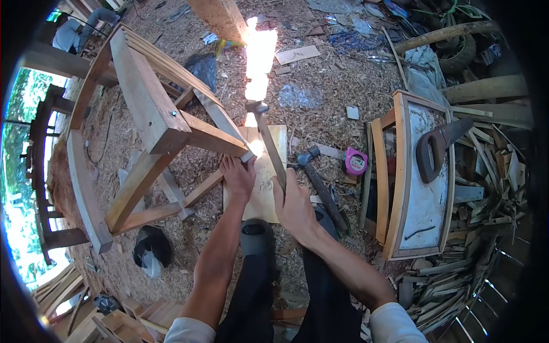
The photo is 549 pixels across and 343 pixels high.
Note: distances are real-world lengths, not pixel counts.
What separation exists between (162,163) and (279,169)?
0.18 meters

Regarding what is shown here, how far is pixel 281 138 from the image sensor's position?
502mm

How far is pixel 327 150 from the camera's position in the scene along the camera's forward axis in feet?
1.76

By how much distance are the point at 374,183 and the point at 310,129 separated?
0.28 m

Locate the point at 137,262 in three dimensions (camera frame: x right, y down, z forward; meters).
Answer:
(-0.549, 0.375, 0.500)

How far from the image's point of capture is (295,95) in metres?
0.55

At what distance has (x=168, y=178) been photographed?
542 mm

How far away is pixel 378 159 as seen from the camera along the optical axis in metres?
0.44

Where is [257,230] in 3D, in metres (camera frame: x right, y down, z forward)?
(-0.037, 0.173, 0.501)

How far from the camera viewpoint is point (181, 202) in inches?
20.76

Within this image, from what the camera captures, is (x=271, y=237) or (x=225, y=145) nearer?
(x=225, y=145)

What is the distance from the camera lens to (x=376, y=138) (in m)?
0.45

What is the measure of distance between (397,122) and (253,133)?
39.7cm

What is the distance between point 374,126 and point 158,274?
0.96 m

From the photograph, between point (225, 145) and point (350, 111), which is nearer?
point (225, 145)

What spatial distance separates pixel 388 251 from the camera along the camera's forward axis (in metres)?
0.29

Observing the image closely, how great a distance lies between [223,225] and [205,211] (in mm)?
234

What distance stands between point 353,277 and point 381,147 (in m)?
0.35

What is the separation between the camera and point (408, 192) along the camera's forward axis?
0.949 feet

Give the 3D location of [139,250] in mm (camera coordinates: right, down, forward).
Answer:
(-522, 312, 507)
